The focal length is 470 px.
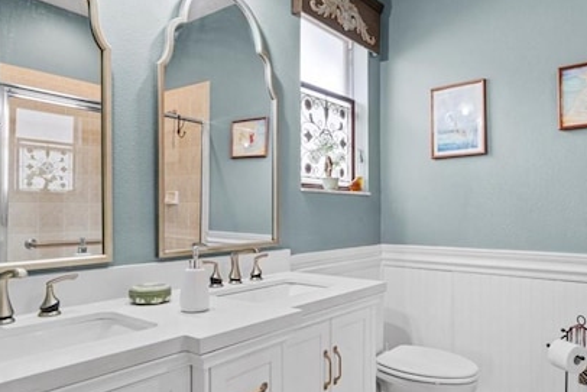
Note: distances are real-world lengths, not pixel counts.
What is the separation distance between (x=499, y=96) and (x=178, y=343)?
2.05m

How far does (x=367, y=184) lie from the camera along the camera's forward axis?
2.73 meters

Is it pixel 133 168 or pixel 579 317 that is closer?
pixel 133 168

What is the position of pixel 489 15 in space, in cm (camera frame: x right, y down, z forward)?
(104, -95, 241)

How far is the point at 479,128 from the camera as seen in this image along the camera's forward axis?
2414 mm

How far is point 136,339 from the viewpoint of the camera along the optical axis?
1.04 m

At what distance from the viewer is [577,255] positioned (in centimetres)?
211

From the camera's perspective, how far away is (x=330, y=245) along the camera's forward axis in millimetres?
2419

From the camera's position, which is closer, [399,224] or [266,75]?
[266,75]

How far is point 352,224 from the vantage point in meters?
2.58

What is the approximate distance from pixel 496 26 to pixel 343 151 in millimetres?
1041

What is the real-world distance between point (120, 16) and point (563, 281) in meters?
2.17

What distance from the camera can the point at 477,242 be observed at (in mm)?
2429

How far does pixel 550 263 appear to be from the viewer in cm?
218

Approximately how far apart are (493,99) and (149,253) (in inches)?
73.3

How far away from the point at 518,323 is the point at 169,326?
184 centimetres

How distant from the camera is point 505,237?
2.34 metres

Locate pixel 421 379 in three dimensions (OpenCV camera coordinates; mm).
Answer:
(549, 785, 1959)

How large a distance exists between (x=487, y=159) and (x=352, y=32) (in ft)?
3.30

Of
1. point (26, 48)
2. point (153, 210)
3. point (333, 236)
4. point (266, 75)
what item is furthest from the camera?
point (333, 236)

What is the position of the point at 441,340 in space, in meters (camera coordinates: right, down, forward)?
(0.82, 0.80, 2.53)

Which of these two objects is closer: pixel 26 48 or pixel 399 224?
pixel 26 48

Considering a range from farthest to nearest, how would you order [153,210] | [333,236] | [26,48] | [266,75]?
1. [333,236]
2. [266,75]
3. [153,210]
4. [26,48]
